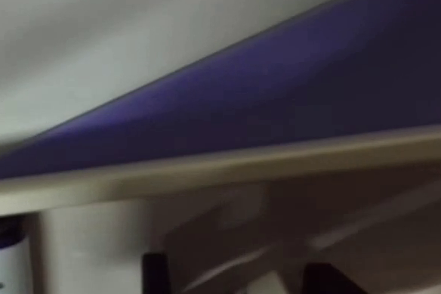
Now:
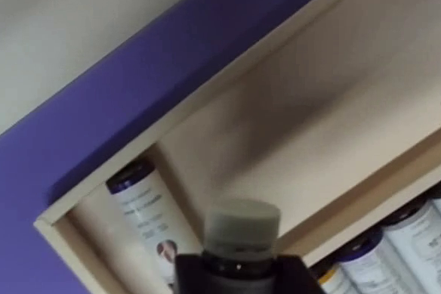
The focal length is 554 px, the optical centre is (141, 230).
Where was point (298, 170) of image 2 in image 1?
out of view
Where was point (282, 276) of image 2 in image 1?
on the gripper
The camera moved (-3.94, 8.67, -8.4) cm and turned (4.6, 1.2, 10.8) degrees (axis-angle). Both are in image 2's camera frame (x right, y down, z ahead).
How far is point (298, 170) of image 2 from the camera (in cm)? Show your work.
In image 1: out of view, so can't triangulate
Depth ~ 26.3 cm
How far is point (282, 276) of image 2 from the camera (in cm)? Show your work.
In image 1: it moves with the camera, so can't triangulate
Depth ~ 15.8 cm
